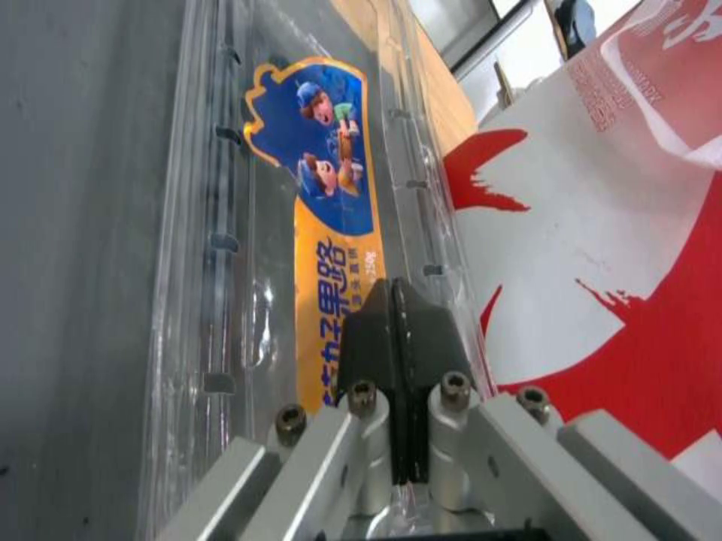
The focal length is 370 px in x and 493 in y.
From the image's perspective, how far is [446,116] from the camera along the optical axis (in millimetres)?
512

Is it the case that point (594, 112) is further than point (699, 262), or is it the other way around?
point (594, 112)

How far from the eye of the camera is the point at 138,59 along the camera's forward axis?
13.9 centimetres

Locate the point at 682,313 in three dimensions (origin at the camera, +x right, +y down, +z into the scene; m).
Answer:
(0.146, 0.013, 0.163)

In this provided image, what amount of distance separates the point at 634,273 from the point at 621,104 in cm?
9.1

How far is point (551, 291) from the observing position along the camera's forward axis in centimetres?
21.3

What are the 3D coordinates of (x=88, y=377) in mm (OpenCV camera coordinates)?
(-72, 21, 97)

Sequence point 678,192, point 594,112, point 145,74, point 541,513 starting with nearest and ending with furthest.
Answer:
point 541,513 → point 145,74 → point 678,192 → point 594,112

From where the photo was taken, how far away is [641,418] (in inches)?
6.38

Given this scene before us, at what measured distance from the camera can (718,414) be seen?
0.477 ft

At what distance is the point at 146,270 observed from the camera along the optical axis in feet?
0.389

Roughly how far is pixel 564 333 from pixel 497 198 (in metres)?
0.104

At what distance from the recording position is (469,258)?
10.87 inches

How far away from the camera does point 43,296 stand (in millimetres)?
93

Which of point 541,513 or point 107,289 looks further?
point 107,289

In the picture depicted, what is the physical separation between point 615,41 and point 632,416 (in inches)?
7.68

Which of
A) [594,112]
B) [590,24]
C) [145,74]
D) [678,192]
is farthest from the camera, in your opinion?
[590,24]

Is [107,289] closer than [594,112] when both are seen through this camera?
Yes

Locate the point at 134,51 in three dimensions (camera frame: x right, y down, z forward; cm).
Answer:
(-8.6, -6.4, 13.9)

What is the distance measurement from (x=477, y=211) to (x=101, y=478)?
0.265 meters

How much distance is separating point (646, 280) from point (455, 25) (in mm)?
2653

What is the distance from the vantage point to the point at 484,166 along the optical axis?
30.8 centimetres

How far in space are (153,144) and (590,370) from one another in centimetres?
21.2
